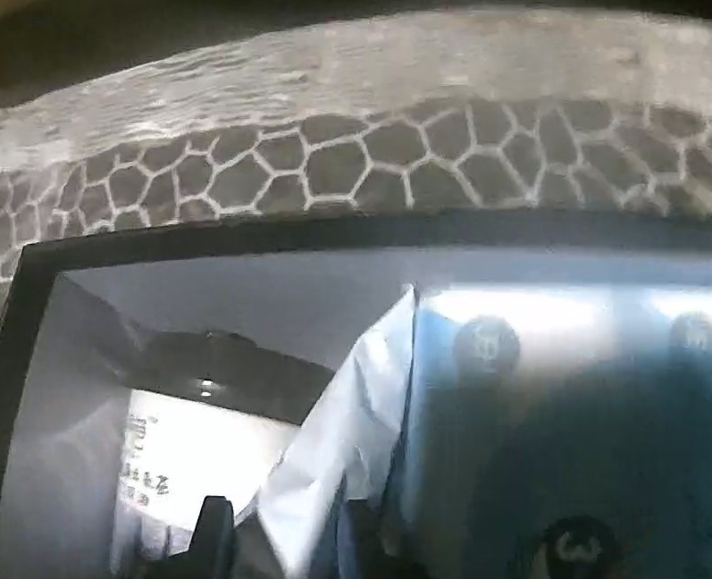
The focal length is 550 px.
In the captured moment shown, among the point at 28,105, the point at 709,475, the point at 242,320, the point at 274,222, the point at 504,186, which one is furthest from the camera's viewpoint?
the point at 28,105

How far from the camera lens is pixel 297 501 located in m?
0.12

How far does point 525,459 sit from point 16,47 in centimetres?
114.0

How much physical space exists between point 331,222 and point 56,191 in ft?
0.93

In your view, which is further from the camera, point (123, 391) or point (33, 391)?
point (123, 391)

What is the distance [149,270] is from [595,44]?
0.28m

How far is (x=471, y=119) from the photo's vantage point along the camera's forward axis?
271mm

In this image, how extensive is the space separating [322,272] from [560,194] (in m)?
0.15

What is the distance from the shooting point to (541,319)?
0.13m

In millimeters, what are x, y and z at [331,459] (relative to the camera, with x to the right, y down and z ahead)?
(-5, 40, 124)

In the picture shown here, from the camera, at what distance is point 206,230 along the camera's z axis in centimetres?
13.8

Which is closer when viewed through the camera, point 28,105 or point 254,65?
point 254,65

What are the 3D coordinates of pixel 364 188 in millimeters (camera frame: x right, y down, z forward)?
(5, -49, 266)

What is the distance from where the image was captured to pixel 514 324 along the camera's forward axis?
0.420 ft

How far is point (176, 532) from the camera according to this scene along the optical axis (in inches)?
5.55

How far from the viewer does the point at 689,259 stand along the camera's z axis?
0.11 metres

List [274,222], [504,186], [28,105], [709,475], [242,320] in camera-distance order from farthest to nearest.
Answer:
[28,105] → [504,186] → [242,320] → [274,222] → [709,475]

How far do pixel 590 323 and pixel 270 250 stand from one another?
0.08 meters

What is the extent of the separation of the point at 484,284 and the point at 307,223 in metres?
0.04

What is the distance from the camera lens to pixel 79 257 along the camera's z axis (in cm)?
14.8

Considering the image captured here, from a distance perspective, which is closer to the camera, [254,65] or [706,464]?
[706,464]

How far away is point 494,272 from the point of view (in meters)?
0.13

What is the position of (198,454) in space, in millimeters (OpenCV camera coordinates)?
(-44, 46, 146)
